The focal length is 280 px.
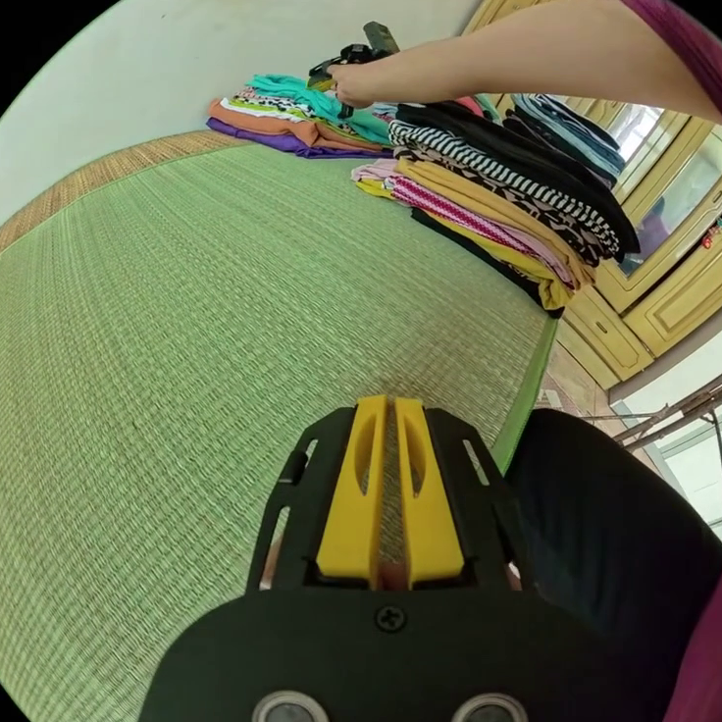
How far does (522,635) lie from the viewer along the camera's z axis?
0.097ft

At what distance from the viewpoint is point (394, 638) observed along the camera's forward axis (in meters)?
0.034

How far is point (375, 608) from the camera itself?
0.040 meters

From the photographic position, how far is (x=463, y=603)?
0.126ft

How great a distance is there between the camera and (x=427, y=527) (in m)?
0.063

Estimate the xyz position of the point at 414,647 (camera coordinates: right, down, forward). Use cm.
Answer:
(0.9, 5.3, 3.2)

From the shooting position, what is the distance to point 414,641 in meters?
0.033

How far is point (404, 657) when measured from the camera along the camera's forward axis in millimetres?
31

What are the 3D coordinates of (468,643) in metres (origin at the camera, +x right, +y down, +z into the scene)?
(0.019, 0.053, 0.031)

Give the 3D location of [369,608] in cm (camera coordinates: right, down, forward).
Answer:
(0.0, 4.9, 4.0)

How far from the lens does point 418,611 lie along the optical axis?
0.039 meters

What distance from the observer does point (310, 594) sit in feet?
0.144
